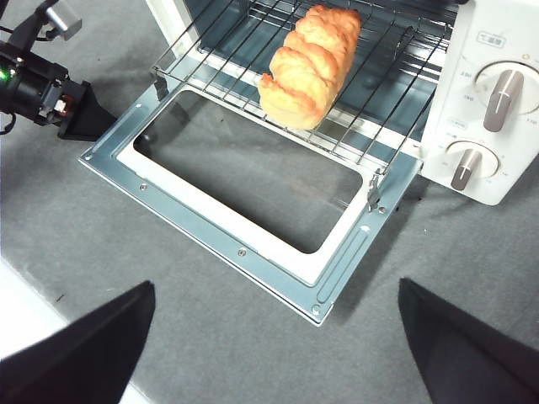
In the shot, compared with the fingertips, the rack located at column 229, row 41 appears higher.
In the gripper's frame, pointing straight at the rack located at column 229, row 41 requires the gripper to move up.
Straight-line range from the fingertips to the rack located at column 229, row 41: 37.6 cm.
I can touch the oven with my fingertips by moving 10.7 cm right, 4.2 cm up and 15.8 cm forward.
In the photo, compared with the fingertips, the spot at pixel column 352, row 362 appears lower.
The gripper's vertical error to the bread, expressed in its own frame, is 6.2 cm up.
